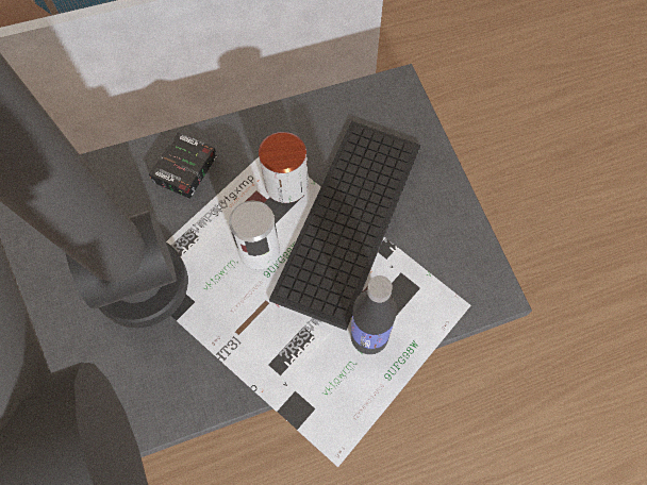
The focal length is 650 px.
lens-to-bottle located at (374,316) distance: 85.5 cm.
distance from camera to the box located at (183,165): 110.6 cm.
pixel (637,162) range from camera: 187.7 cm.
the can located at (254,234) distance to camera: 95.3 cm.
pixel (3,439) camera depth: 31.3 cm.
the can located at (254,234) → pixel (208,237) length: 15.9 cm.
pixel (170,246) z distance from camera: 104.4 cm.
